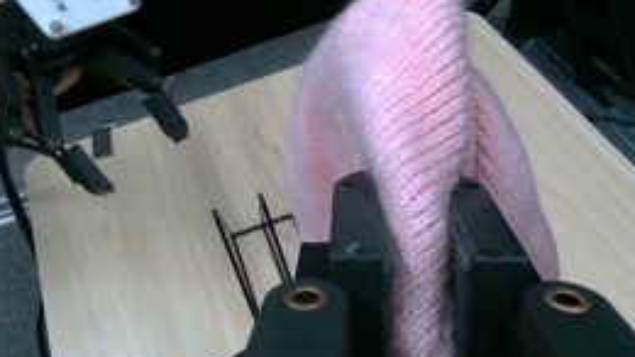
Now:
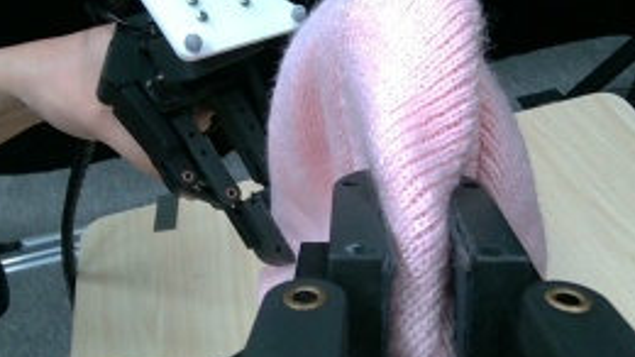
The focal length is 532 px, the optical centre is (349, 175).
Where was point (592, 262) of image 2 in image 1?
hidden
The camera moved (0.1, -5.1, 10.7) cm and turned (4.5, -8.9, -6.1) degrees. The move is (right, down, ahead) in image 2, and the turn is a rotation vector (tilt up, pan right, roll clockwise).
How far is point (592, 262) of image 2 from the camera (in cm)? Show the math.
Match in image 1: hidden, so can't triangulate
Depth by eye ≈ 45.3 cm
